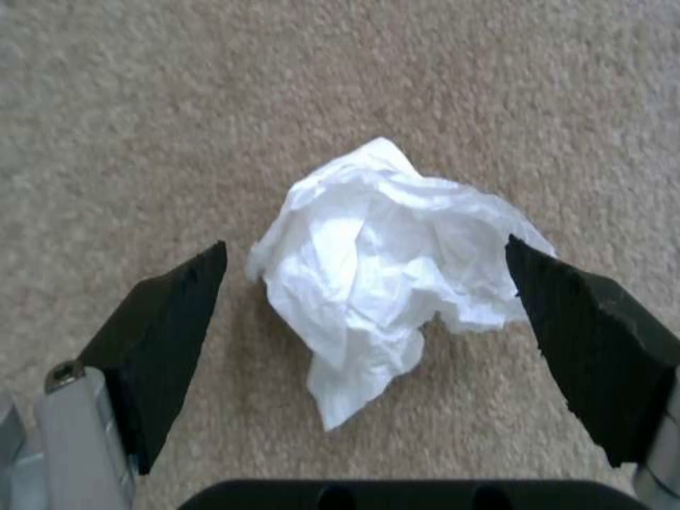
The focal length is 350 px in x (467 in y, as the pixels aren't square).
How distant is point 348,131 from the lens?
0.145 metres

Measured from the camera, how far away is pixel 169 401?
86 millimetres

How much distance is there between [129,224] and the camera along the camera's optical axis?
12.8cm

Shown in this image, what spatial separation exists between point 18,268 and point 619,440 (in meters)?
0.184

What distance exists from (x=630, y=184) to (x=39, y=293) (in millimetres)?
261

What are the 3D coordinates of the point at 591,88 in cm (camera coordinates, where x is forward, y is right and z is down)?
(16.9, 12.4, -6.2)

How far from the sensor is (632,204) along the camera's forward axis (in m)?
0.174

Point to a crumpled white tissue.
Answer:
(382, 269)

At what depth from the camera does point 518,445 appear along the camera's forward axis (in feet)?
0.531

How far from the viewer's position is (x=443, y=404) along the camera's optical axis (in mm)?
154

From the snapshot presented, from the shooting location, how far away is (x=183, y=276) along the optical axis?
9.4 centimetres

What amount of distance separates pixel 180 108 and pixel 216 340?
0.068 meters

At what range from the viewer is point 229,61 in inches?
5.32

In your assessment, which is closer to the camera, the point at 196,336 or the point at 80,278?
the point at 196,336

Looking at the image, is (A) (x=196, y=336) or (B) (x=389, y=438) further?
(B) (x=389, y=438)

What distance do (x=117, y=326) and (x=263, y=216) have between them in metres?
0.067

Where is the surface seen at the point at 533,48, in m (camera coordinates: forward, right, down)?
(0.162, 0.091, -0.073)
